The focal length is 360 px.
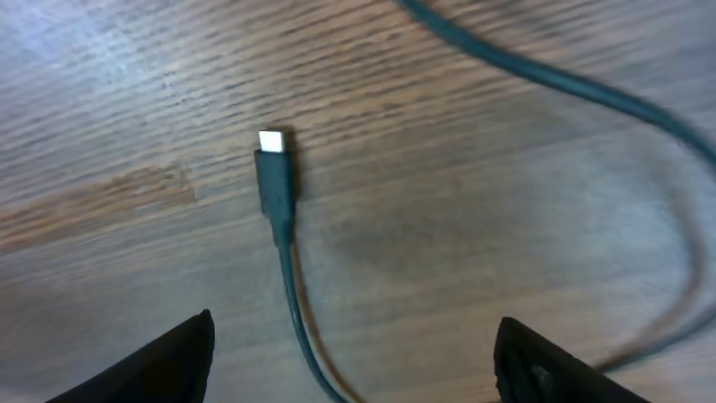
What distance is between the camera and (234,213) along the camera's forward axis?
13.1 centimetres

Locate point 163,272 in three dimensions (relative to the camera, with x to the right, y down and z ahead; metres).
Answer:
(-0.076, 0.029, 0.144)

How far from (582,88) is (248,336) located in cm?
15.6

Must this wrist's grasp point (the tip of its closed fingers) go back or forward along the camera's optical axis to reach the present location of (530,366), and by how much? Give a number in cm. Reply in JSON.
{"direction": "back", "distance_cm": 1.9}

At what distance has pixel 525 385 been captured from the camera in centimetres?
7.9

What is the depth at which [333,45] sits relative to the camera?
0.344 feet

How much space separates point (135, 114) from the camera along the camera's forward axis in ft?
0.379

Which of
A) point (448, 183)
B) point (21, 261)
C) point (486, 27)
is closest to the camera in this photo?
point (486, 27)

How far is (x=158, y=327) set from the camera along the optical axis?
158mm

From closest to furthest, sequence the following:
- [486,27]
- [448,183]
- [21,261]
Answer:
[486,27]
[448,183]
[21,261]

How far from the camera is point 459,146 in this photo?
117 mm

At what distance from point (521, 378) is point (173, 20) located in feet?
0.423

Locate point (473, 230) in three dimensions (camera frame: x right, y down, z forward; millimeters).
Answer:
(43, 11, 131)

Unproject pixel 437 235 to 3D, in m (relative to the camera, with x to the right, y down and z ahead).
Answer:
(0.030, 0.013, 0.133)

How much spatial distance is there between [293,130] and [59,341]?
152 mm

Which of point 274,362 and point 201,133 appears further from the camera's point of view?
point 274,362

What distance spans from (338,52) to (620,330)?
16.0 cm

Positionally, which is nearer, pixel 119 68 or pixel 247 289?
pixel 119 68

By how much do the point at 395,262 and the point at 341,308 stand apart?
0.032 m

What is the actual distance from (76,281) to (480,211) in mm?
162

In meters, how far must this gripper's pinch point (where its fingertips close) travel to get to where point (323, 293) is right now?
0.053

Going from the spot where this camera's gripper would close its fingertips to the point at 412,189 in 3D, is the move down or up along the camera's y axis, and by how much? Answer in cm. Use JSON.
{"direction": "up", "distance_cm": 3.9}

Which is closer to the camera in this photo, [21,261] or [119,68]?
[119,68]

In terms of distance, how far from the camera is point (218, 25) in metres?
0.103

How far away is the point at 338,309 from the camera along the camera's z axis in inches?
5.91

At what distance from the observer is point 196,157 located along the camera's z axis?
0.121 metres

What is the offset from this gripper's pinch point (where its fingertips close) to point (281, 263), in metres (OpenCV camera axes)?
(-0.028, -0.011, 0.044)
